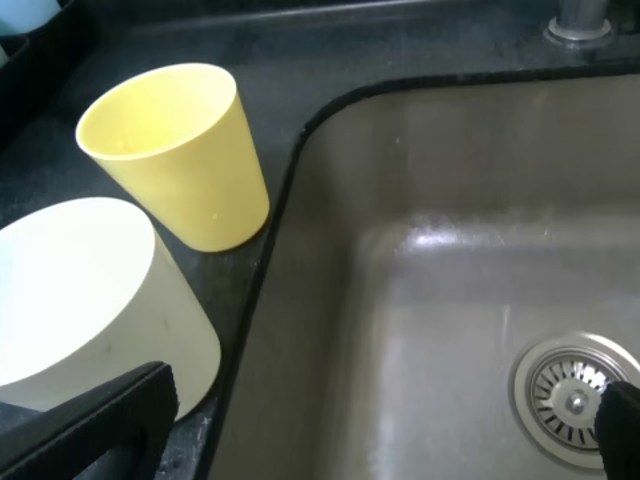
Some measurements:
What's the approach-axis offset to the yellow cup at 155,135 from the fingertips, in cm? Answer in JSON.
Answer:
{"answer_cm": 16.7}
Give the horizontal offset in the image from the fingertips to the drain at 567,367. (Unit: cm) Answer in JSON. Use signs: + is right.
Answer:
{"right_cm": 15.7}
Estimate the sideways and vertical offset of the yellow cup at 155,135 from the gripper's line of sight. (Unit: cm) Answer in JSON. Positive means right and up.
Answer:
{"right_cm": -13.2, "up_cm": 1.2}
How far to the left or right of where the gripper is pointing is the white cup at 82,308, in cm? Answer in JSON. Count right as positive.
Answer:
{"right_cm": -10.0}
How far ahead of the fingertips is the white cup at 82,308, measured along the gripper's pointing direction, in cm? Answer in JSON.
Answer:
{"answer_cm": 3.9}
